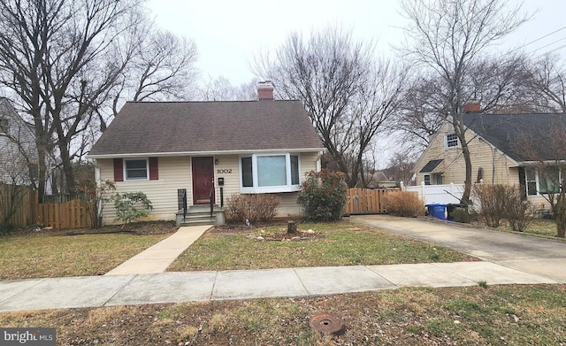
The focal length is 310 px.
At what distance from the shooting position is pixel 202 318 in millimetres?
3320

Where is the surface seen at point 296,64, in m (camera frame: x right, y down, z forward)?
(0.89, -7.06, 20.11)

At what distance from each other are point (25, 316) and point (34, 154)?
41.7ft

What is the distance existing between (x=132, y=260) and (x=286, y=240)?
3.55 metres

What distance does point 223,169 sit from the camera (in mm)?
13078

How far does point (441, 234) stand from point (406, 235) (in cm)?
113

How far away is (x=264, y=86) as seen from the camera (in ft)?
56.9

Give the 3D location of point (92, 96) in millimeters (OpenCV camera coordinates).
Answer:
(-11090, -4426, 18031)

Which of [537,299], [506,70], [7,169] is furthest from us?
[506,70]

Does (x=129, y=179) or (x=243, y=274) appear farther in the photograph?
(x=129, y=179)

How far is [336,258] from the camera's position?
19.2 ft

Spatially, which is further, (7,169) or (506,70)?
(506,70)

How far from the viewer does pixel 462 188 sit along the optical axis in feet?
53.3

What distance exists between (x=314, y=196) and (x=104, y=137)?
8.93 m

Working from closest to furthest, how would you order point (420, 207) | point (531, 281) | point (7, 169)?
point (531, 281)
point (7, 169)
point (420, 207)

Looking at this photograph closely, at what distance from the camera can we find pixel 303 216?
12914 mm

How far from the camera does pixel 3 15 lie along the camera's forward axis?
1303cm

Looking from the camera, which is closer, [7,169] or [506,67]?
[7,169]

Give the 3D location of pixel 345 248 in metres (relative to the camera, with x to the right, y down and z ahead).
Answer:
(1.37, 1.65, 6.79)

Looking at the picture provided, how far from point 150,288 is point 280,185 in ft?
28.9

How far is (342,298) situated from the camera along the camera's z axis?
3.85 m

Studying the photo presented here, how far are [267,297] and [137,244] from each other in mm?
5359

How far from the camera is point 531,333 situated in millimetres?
3029
